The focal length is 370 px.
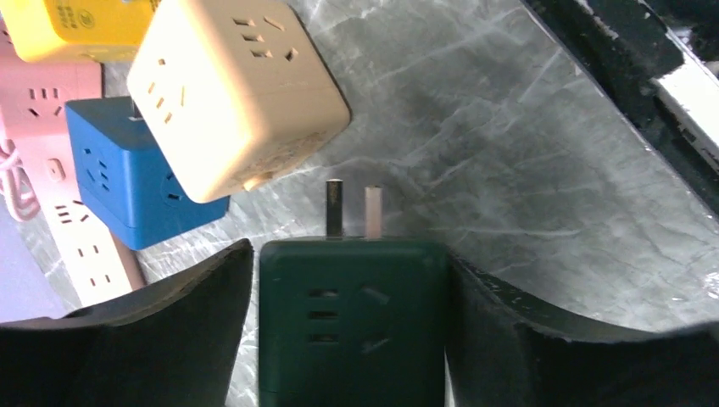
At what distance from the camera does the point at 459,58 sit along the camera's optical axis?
12.4 cm

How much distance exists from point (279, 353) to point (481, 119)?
0.10 meters

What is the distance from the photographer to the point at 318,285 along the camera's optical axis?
10.6 centimetres

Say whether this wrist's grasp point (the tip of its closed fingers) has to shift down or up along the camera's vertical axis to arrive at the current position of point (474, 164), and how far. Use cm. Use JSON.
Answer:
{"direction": "up", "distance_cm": 3.2}

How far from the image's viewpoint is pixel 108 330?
6.3 centimetres

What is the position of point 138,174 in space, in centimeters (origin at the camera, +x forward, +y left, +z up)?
(16.6, 10.0, 1.4)

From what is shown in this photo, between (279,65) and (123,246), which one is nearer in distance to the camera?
(279,65)

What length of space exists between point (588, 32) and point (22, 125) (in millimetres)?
329

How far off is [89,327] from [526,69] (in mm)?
128

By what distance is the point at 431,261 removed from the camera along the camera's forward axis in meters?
0.11

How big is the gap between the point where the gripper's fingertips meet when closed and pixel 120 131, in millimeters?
118

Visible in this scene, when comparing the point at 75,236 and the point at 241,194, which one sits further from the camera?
the point at 75,236

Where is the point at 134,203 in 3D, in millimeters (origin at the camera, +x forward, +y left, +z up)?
(172, 106, 1)

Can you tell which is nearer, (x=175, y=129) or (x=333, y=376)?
(x=333, y=376)

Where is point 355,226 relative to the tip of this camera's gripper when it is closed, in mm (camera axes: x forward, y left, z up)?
(26, -5, 7)

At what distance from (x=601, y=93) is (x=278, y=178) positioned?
14.6 centimetres

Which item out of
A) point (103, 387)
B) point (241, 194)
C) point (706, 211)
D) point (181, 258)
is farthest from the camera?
point (181, 258)

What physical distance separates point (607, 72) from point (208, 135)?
124 millimetres

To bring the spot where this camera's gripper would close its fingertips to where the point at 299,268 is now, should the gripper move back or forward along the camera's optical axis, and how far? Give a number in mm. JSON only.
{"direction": "back", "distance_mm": 43}

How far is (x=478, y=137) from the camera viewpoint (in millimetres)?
129

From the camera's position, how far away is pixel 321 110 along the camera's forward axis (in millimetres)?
137

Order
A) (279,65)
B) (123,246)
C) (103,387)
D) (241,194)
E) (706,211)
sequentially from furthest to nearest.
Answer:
(123,246), (241,194), (279,65), (706,211), (103,387)

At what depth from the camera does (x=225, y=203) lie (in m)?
0.23

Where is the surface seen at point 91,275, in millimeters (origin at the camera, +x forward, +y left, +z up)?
(317, 233, -61)

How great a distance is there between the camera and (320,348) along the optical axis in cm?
10.6

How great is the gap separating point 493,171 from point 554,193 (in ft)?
0.07

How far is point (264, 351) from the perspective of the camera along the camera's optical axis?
0.354ft
